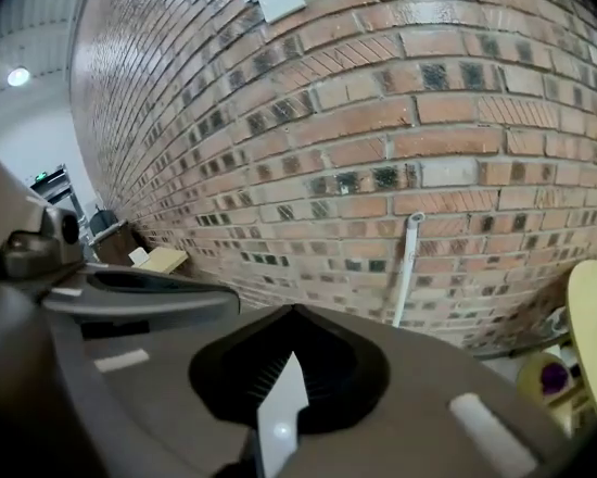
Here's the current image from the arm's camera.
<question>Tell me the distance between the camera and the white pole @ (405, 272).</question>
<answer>Around 35.6 cm.</answer>
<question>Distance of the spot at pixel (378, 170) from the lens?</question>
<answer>Around 28.1 cm.</answer>
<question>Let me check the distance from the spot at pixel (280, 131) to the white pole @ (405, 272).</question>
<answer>Around 43.3 cm.</answer>
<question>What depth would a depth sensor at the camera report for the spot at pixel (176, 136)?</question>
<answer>Around 41.2 cm.</answer>
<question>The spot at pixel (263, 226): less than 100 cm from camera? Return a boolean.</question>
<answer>True</answer>
